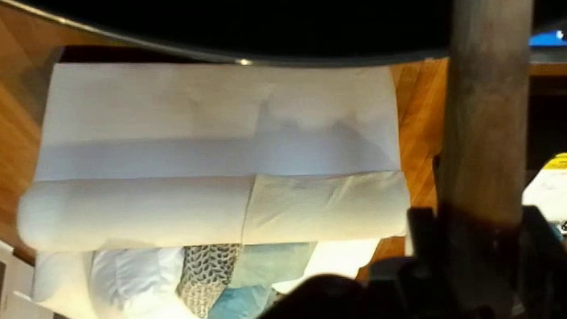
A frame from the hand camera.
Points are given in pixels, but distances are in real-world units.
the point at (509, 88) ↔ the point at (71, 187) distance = 159cm
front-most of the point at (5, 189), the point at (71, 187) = The point at (71, 187)
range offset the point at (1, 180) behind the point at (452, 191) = 269cm
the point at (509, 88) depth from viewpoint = 15cm
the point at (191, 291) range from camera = 183cm
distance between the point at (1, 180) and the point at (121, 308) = 141cm
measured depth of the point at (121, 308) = 173cm
